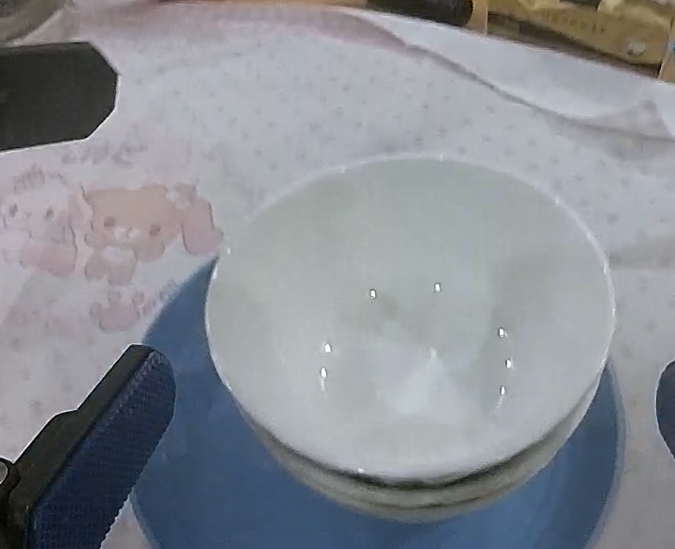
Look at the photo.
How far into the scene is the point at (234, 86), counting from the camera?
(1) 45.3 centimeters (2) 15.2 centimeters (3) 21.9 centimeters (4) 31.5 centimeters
1
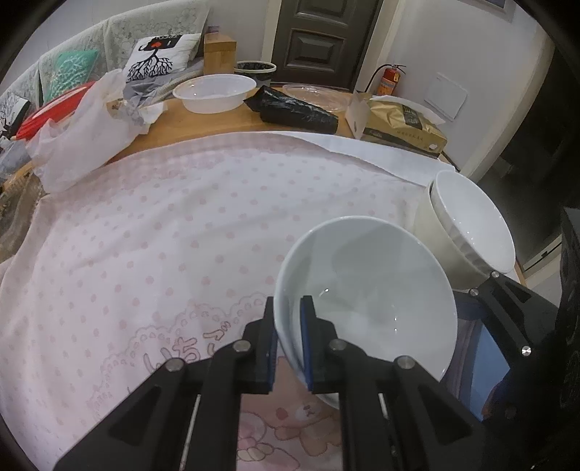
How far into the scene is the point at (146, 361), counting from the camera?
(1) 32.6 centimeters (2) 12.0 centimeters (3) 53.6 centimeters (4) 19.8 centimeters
2
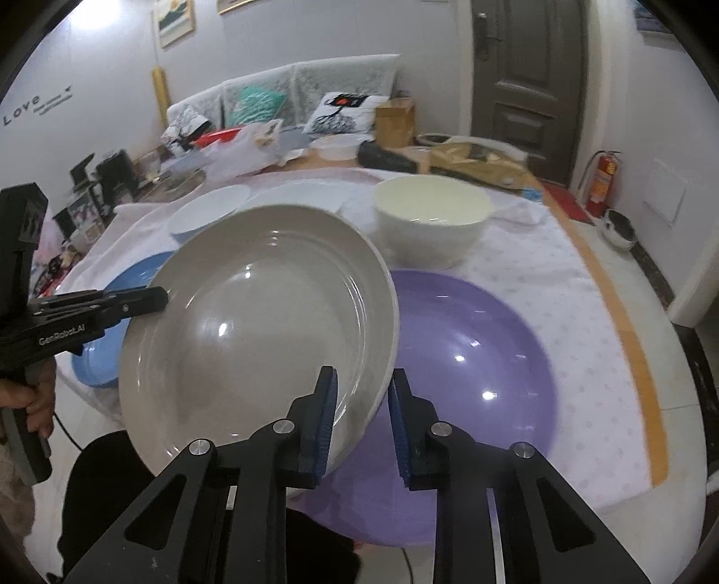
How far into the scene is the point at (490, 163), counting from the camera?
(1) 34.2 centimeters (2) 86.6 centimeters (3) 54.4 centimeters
1
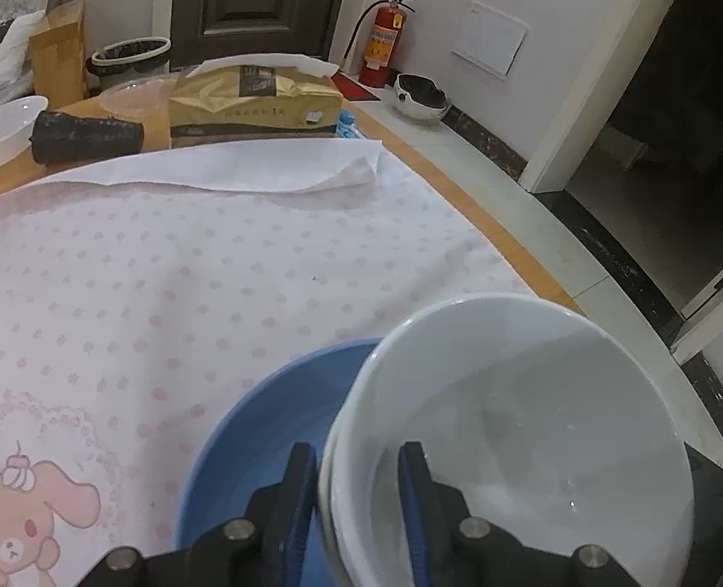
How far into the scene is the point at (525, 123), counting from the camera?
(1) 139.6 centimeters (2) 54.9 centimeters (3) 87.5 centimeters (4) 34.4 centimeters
1
